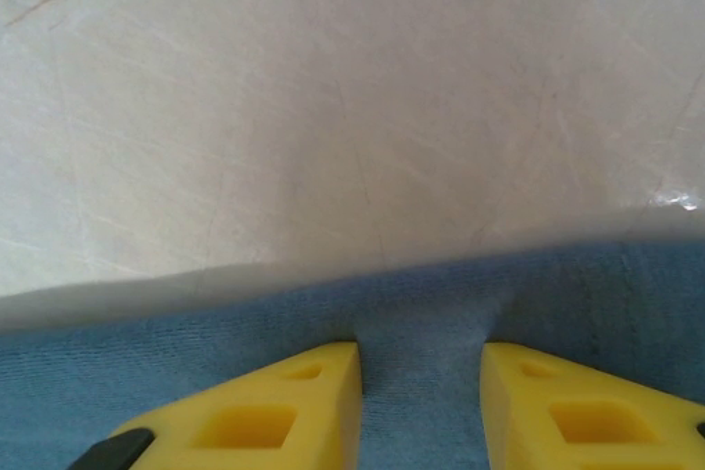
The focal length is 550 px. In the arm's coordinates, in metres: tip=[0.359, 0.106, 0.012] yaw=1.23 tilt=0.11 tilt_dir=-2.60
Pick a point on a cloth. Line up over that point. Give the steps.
Cloth: pixel (689, 321)
Going straight down, the gripper lands at: (419, 369)
Gap right in the picture: about 0.040 m
Gap up in the picture: about 0.015 m
Picture right, in the arm's axes = (cos(yaw), sin(yaw)) = (cos(1.23), sin(1.23)) = (0.334, 0.942)
Picture up, in the arm's axes = (-sin(yaw), cos(yaw)) = (-0.942, 0.334)
Move = gap right * picture right + gap up * picture up = 0.040 * (0.334, 0.942) + 0.015 * (-0.942, 0.334) = (-0.001, 0.043) m
Goal = tip + move = (0.359, 0.106) + (-0.001, 0.043) = (0.358, 0.149) m
Length of the move = sqrt((-0.001)^2 + 0.043^2) = 0.043 m
Lined up before the move (within 0.02 m)? 0.043 >= 0.02, so no
